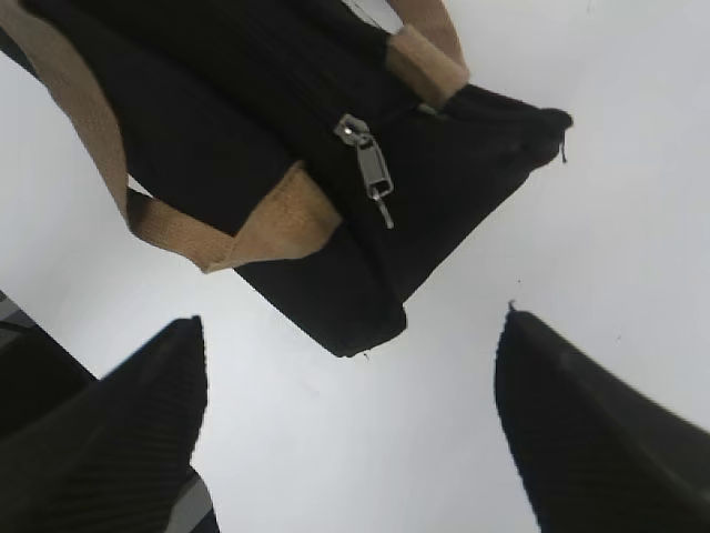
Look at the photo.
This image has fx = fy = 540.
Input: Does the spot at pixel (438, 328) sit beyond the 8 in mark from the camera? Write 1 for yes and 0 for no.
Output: 1
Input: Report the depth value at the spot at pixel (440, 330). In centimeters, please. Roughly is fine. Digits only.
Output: 35
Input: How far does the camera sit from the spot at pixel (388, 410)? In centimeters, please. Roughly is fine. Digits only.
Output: 36
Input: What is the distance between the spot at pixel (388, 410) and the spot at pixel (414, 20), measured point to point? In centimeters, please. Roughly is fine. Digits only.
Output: 25
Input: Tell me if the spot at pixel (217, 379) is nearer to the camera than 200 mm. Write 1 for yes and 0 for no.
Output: 0
